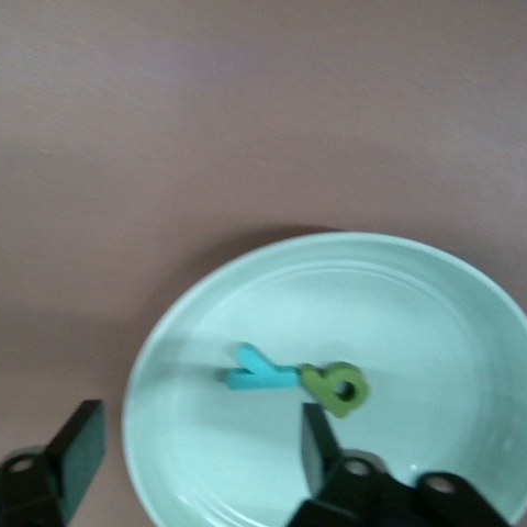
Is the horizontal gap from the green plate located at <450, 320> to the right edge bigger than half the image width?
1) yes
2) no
2) no
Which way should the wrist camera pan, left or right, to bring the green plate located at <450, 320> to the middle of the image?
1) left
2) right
2) right
